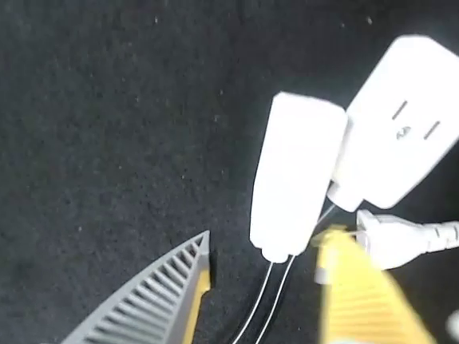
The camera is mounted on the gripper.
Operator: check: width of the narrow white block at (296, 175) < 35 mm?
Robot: yes
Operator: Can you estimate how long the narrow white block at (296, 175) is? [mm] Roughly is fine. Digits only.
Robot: 57
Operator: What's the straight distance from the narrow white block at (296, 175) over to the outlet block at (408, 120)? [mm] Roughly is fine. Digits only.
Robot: 38
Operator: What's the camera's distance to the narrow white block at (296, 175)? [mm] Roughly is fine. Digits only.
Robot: 110
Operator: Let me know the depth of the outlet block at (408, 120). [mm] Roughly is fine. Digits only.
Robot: 111
